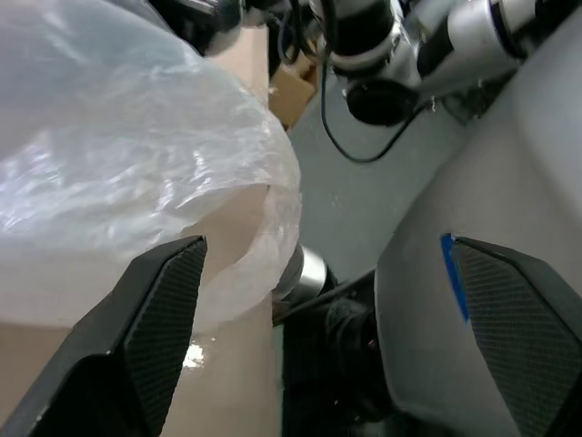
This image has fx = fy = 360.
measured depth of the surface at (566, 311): 65mm
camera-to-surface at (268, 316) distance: 188mm
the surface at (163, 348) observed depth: 72mm
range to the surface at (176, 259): 81mm
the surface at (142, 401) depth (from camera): 63mm
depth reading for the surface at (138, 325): 63mm
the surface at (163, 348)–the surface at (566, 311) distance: 77mm
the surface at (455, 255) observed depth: 109mm
